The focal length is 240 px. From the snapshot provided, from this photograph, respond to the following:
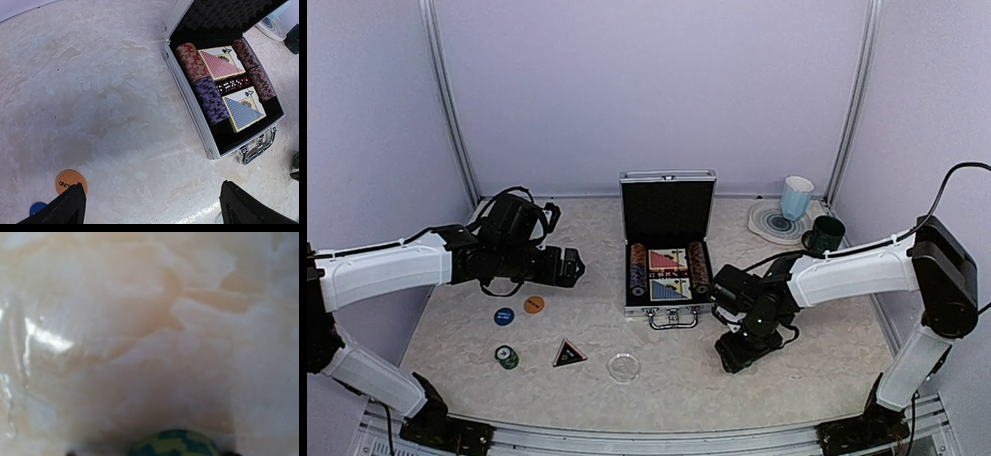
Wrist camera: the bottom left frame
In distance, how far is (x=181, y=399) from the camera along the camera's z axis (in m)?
0.081

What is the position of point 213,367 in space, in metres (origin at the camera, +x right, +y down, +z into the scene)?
(0.022, 0.008, 0.077)

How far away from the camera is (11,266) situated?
0.065 meters

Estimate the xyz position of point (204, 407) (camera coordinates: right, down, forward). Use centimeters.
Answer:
(2.0, 2.3, 8.2)

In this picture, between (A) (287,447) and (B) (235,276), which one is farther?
(A) (287,447)

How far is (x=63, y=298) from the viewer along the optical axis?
6.9cm

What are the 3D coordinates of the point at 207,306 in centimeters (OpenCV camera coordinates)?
(1.8, -1.1, 7.0)

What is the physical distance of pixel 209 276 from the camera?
0.067 meters

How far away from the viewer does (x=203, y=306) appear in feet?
0.230

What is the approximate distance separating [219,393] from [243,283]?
0.038 m

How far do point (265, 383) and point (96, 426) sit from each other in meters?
0.064

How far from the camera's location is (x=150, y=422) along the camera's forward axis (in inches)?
3.33

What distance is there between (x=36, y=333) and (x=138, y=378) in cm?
3.7

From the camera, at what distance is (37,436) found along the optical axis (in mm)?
88

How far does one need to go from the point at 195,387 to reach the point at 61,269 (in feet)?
0.188

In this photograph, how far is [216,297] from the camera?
0.227ft

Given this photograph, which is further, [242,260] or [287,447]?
[287,447]

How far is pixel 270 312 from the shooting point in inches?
2.77

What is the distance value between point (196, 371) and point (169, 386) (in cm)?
1.0

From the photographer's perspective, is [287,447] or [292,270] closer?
[292,270]

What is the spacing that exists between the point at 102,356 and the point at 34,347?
0.023 meters
